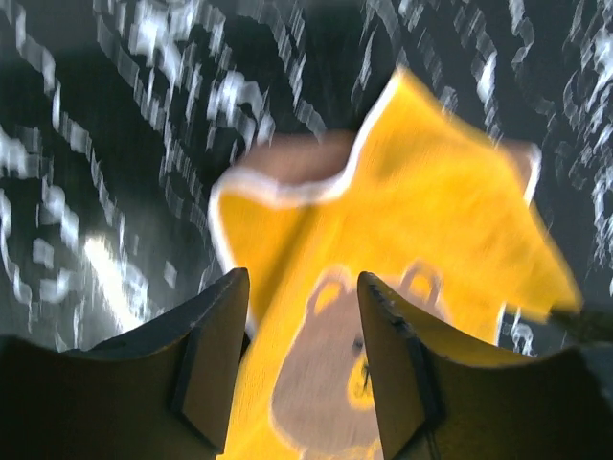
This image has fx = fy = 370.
### Which sits closer to the camera, the surface at (x=193, y=310) or the surface at (x=465, y=204), in this frame?
The surface at (x=193, y=310).

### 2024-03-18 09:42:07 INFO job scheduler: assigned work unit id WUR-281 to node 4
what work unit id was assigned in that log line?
the work unit id was WUR-281.

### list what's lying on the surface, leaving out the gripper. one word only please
cloth

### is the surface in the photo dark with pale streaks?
yes, it is

### From the camera, how far is the surface at (x=503, y=314)? In mm, please.
319 millimeters.

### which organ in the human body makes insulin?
insulin is made by the pancreas.

### Please tell me the depth of the towel seen at (x=431, y=212) as seen from the camera. In mm, please.
275 millimeters.

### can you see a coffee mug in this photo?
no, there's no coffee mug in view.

### The surface at (x=6, y=136) is how far from the camera? In mm, please.
194 millimeters.

